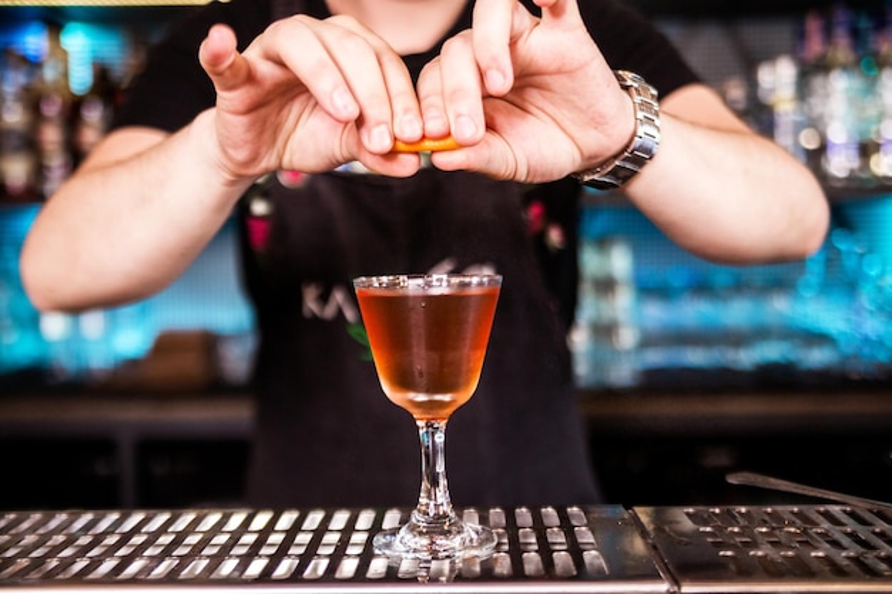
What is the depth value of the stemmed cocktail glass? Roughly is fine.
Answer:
About 80 centimeters.
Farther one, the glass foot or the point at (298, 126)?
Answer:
The point at (298, 126).
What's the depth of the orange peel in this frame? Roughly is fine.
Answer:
About 82 centimeters.
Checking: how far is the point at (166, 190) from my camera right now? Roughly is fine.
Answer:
About 97 centimeters.
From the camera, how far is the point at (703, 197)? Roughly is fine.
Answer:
About 102 centimeters.
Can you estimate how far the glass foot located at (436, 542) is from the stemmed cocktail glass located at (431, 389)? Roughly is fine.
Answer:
About 9 centimeters.
